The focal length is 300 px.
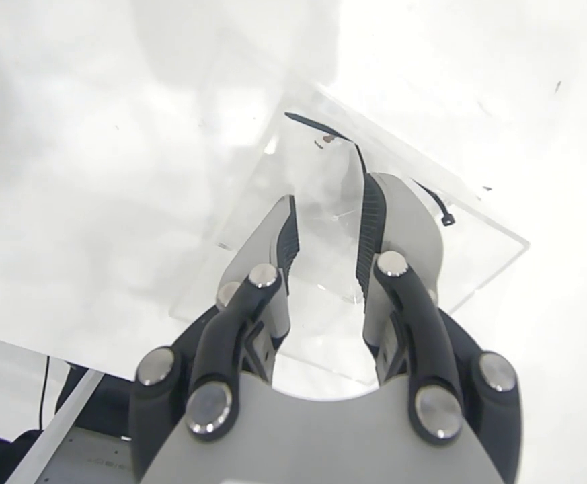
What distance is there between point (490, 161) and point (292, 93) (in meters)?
0.091

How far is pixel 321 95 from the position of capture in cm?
10.9

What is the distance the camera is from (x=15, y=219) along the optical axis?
0.508 ft

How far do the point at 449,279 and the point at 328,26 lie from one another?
0.139 metres

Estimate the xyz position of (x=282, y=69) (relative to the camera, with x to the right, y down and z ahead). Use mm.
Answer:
(-4, -65, 104)

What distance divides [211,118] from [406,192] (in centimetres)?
8.1

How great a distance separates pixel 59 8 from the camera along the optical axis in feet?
0.327

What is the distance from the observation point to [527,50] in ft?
0.302

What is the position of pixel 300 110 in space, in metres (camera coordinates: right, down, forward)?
(0.003, -0.053, 0.113)

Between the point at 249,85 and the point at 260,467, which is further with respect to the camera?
the point at 249,85

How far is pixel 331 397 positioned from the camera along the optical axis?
24.2 centimetres

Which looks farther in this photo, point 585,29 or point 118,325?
point 118,325

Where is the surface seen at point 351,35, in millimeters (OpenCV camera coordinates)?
(21, -74, 95)

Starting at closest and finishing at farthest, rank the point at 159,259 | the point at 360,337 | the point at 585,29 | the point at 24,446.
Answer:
the point at 585,29 < the point at 159,259 < the point at 360,337 < the point at 24,446

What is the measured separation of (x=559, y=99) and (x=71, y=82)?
18.9 cm

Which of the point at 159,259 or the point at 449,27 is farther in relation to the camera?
the point at 159,259

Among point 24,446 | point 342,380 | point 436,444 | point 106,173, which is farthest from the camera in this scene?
point 24,446

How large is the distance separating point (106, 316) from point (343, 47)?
0.626ft

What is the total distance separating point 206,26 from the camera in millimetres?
98

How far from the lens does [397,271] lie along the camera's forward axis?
3.14 inches

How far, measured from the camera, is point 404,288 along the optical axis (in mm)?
77

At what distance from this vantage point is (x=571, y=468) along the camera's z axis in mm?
288

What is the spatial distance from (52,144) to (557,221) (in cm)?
23.1
